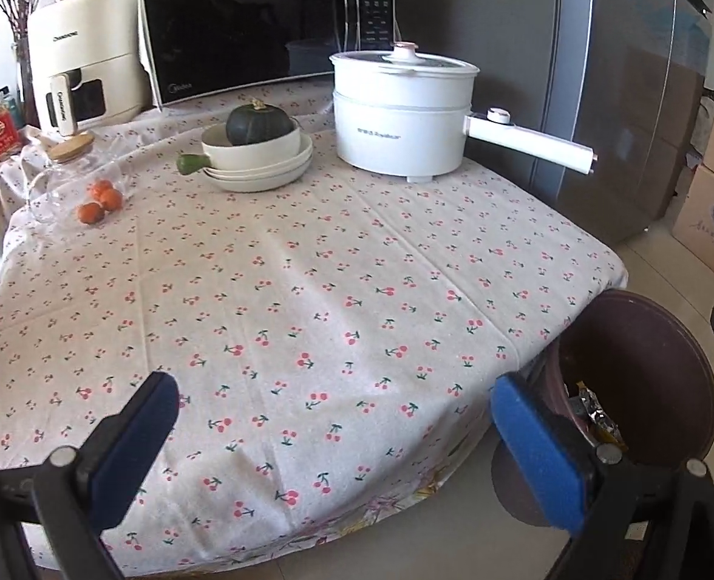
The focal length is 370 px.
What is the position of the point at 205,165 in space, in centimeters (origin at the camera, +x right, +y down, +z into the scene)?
(-21.7, -17.8, 48.4)

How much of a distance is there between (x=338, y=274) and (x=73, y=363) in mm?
294

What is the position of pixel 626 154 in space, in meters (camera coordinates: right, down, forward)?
(0.613, -0.290, 0.636)

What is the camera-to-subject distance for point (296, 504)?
243mm

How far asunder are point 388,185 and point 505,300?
0.27 meters

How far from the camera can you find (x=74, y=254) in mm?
414

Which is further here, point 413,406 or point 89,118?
point 89,118

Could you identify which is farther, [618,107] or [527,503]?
[618,107]

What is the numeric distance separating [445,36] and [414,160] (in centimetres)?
43.9

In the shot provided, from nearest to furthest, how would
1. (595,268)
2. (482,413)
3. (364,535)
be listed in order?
(482,413)
(595,268)
(364,535)

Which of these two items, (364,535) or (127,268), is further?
(364,535)

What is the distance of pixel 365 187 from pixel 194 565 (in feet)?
1.68

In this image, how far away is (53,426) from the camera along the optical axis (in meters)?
0.23

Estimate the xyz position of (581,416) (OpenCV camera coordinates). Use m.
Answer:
(0.355, 0.202, 0.486)

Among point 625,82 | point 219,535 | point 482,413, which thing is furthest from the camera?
point 625,82

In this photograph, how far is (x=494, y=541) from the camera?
0.44 metres

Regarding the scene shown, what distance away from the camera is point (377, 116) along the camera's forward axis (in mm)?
486

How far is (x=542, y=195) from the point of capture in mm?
640

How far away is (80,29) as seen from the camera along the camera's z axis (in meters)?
0.40

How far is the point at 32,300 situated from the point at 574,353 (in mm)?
754

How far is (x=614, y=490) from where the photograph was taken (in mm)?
57

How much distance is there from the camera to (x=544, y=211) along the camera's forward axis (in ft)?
1.64

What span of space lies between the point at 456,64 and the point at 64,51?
708mm
